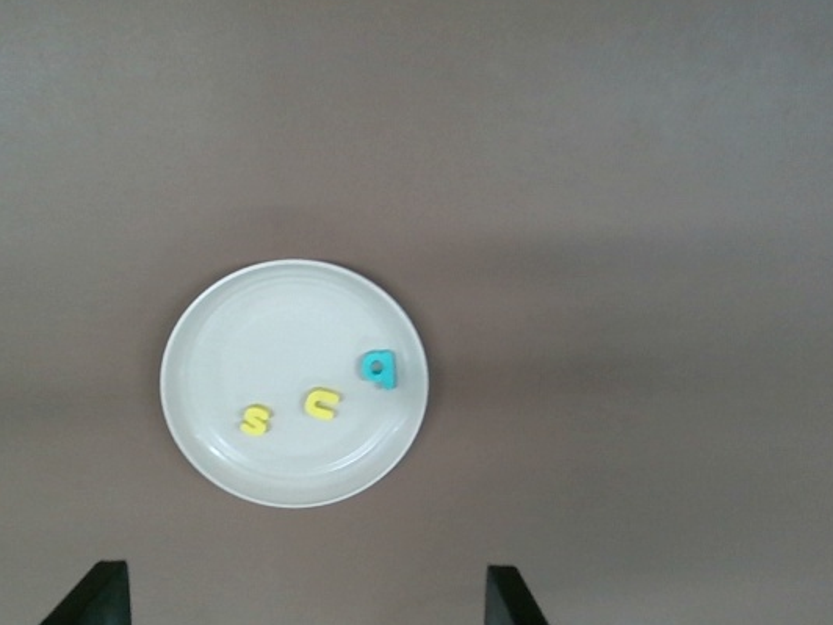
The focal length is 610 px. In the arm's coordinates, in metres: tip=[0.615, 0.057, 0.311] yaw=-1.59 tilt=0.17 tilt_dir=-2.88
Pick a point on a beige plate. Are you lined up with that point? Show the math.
Beige plate: pixel (260, 320)
Going straight down, the gripper lands at: (314, 322)
Gap right in the picture ≈ -0.040 m
Gap up in the picture ≈ 0.003 m
Picture right, in the arm's axes = (cos(yaw), sin(yaw)) = (cos(-1.59), sin(-1.59)) = (-0.019, -1.000)
Picture up, in the arm's axes = (-sin(yaw), cos(yaw)) = (1.000, -0.019)
Move = gap right × picture right + gap up × picture up = -0.040 × (-0.019, -1.000) + 0.003 × (1.000, -0.019) = (0.004, 0.040) m
New position = tip + move = (0.615, 0.057) + (0.004, 0.040) = (0.619, 0.097) m
Length of the move = √(0.004² + 0.040²) = 0.040 m
Lined up (within 0.02 m)? 0.040 ≥ 0.02, so no
